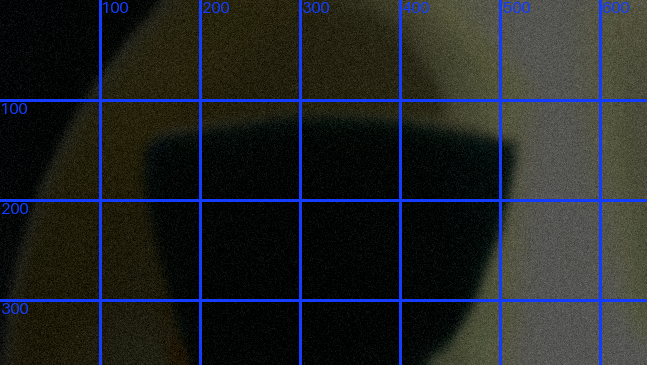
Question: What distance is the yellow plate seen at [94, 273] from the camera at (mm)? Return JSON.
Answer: {"result_mm": 91}

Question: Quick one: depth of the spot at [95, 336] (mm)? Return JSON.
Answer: {"result_mm": 91}

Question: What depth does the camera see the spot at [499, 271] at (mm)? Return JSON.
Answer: {"result_mm": 107}

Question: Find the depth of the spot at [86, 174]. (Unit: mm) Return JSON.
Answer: {"result_mm": 88}

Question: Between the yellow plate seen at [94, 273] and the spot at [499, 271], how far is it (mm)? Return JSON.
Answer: {"result_mm": 84}

